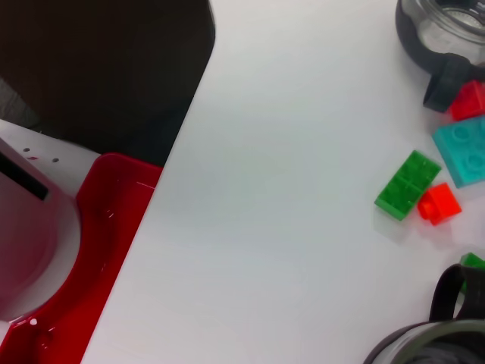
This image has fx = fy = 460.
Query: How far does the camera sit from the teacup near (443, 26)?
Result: It's roughly 214mm from the lens.
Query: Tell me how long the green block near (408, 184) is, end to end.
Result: It's about 34mm long.
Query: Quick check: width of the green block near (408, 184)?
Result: Approximately 16mm.
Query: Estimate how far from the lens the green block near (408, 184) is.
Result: The camera is 227mm from the green block near (408, 184).
